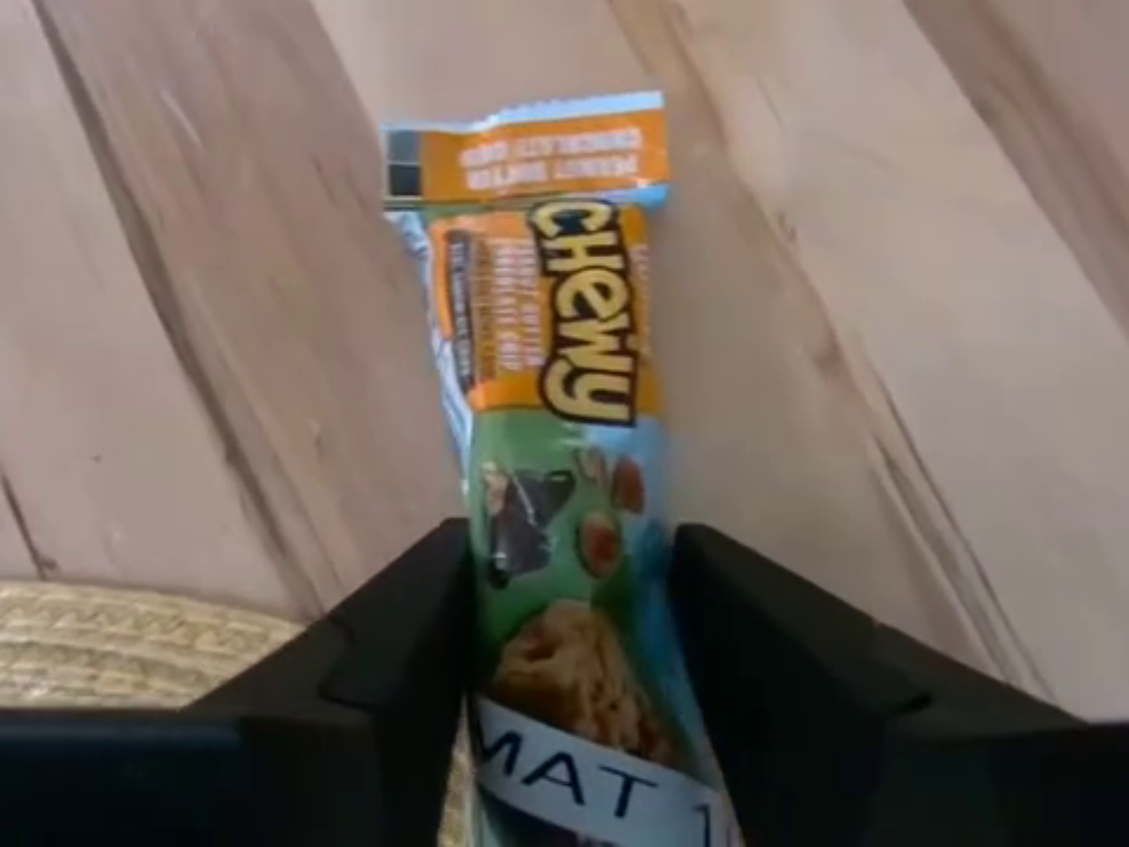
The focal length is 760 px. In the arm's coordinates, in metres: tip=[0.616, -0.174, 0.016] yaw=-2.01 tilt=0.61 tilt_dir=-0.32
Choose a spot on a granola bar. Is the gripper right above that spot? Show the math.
Granola bar: at (563, 354)
Where the gripper would land: (591, 563)
Offset right in the picture ~ -0.002 m
Offset up in the picture ~ 0.023 m
Picture right, in the arm's axes = (cos(yaw), sin(yaw)) = (cos(-2.01), sin(-2.01)) = (-0.425, -0.905)
Picture up, in the arm's axes = (-sin(yaw), cos(yaw)) = (0.905, -0.425)
Move = offset right * picture right + offset up * picture up = -0.002 * (-0.425, -0.905) + 0.023 * (0.905, -0.425) = (0.022, -0.008) m
Goal = tip + move = (0.616, -0.174) + (0.022, -0.008) = (0.638, -0.182) m
Length of the move = sqrt(0.022**2 + (-0.008)**2) = 0.023 m
Lined up (within 0.02 m)? 0.023 >= 0.02, so no
